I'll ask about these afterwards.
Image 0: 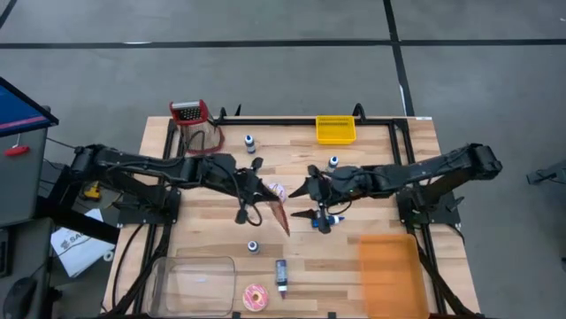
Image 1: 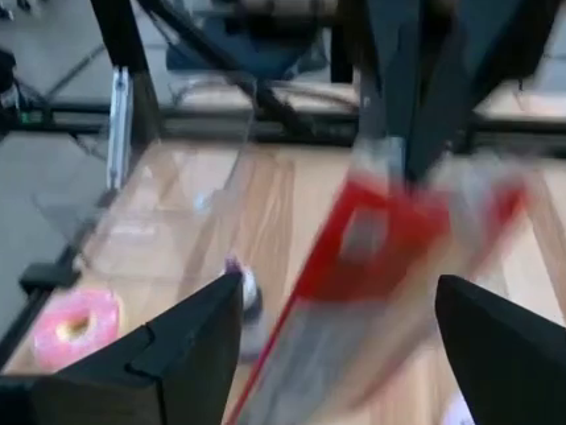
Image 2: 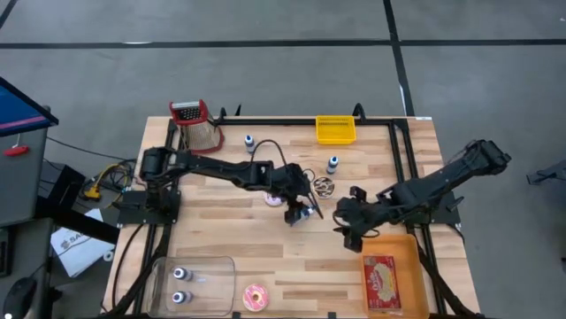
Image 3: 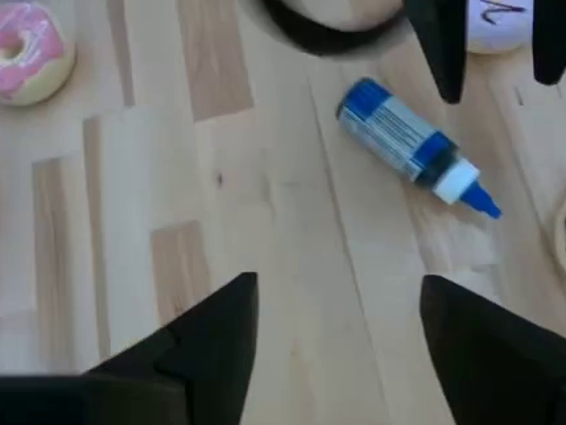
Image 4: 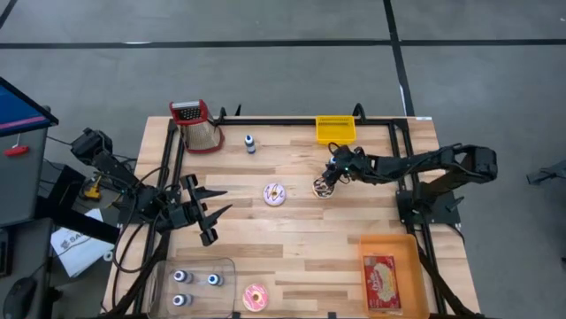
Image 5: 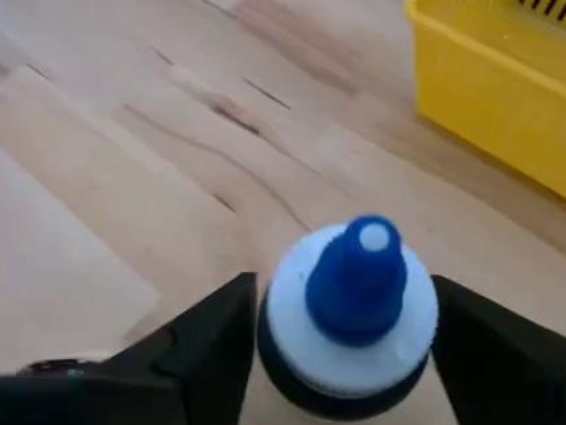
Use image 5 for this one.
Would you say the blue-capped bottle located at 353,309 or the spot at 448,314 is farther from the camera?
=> spot at 448,314
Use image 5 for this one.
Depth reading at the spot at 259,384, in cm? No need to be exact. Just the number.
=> 15
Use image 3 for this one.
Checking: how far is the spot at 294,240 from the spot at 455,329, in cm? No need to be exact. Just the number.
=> 20
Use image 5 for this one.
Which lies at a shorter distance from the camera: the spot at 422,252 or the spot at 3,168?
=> spot at 422,252
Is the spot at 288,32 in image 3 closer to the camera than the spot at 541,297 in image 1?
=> Yes.
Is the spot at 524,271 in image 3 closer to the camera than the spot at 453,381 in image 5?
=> No.
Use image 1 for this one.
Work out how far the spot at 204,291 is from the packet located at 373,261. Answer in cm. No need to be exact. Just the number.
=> 6
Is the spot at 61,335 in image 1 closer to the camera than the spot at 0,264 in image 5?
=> No.
